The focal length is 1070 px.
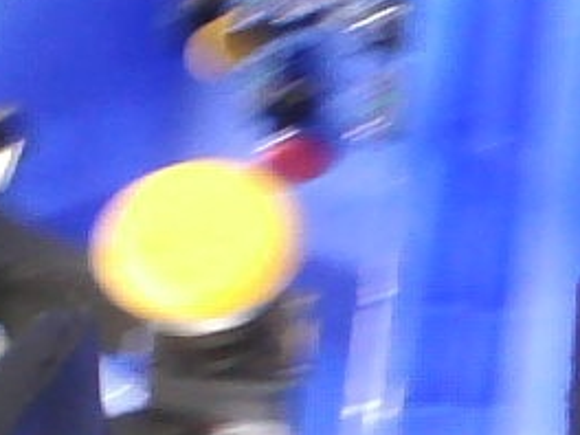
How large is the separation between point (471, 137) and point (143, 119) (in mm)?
413

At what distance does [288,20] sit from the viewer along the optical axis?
1.850ft

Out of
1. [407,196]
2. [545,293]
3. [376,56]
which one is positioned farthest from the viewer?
[376,56]

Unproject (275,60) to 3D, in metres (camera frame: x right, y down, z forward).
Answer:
(-0.008, -0.085, 0.578)

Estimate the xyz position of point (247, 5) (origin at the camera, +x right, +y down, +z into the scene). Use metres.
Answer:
(-0.024, -0.118, 0.590)

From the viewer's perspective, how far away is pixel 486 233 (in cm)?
29.4

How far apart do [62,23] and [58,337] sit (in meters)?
0.553

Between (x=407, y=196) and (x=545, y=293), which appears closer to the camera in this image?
(x=545, y=293)

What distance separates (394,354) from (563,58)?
3.73 inches

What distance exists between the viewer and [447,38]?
0.857 ft

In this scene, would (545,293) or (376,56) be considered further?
(376,56)

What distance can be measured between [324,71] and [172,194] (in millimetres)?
354

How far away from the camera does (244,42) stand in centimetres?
60.0

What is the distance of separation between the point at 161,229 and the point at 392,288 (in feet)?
0.306

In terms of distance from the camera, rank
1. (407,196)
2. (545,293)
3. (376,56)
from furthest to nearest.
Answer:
(376,56), (407,196), (545,293)

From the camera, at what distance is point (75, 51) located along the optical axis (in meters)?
0.639

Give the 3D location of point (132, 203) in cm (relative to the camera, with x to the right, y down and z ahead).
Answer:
(-3.0, -0.3, 20.5)

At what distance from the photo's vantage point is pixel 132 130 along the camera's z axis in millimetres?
659

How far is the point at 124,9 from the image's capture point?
0.652m

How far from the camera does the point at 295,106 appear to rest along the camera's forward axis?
0.556m

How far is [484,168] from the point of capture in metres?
0.285
